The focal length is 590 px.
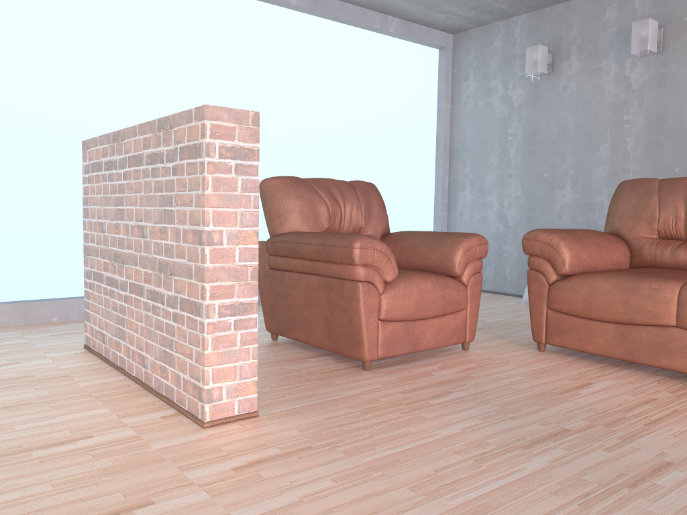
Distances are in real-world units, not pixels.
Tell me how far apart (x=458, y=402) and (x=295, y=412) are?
2.07 ft

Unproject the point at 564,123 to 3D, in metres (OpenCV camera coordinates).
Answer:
(1.82, -1.10, 4.90)

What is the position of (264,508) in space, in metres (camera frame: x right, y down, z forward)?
(-0.19, 0.61, 1.45)

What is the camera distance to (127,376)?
8.37ft

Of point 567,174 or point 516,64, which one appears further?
point 516,64

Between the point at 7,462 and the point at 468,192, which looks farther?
the point at 468,192

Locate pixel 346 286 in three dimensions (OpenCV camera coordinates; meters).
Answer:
(0.01, 0.13, 2.70)

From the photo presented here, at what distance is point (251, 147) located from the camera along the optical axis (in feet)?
6.58

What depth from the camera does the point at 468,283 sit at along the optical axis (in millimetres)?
3113

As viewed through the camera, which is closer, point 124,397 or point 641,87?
point 124,397

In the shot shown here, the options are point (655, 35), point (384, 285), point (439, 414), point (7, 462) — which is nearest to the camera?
point (7, 462)

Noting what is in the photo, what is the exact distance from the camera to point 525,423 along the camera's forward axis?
2073mm

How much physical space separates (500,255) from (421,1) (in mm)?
2305

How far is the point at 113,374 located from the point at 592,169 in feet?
12.6

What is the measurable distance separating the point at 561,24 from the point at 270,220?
325 cm

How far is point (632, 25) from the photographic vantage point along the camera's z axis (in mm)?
4261

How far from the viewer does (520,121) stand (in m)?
5.22

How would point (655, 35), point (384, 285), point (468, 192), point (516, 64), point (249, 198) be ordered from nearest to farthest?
1. point (249, 198)
2. point (384, 285)
3. point (655, 35)
4. point (516, 64)
5. point (468, 192)

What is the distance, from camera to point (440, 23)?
5.47 metres

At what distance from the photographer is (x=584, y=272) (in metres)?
3.11

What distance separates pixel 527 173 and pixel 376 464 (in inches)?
158

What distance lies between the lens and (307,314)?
117 inches

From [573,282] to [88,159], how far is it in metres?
2.48
